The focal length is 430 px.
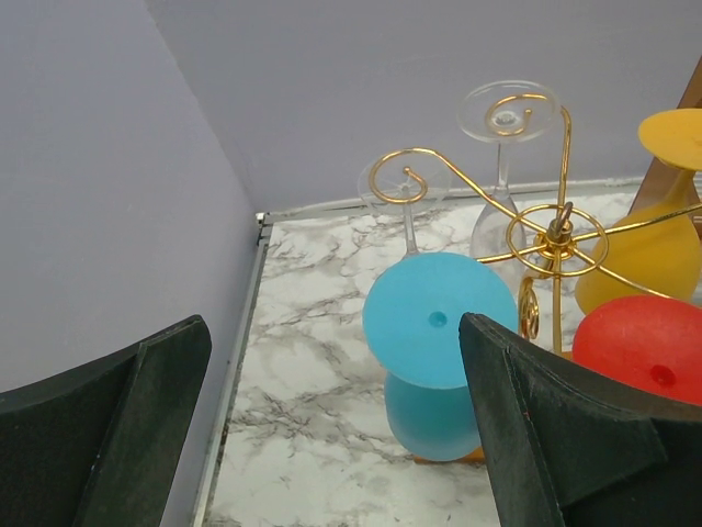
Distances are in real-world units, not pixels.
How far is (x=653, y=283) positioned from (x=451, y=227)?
1.286ft

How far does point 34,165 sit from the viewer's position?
0.357 meters

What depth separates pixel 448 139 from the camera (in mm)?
677

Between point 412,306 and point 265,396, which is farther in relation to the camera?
point 265,396

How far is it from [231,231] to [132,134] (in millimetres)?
247

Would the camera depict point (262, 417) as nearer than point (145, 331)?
No

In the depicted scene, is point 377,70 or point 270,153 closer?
point 377,70

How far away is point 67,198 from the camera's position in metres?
0.388

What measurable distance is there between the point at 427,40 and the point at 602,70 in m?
0.243

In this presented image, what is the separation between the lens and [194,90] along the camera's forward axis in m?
0.624

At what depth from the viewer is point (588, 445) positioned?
0.070 metres

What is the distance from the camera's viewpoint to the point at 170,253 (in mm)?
537

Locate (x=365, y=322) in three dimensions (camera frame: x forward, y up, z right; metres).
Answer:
(0.215, -0.026, 0.005)

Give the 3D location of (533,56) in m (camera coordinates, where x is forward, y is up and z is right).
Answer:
(0.565, 0.282, 0.237)

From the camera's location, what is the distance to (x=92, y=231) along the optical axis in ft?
1.359

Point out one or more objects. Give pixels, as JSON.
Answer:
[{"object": "wine glass rack", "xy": [559, 237]}, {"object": "blue wine glass", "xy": [436, 320]}, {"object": "red glass", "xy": [642, 345]}, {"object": "yellow glass", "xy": [658, 247]}]

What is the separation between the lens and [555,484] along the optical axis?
0.082 m

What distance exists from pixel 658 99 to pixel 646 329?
576 millimetres
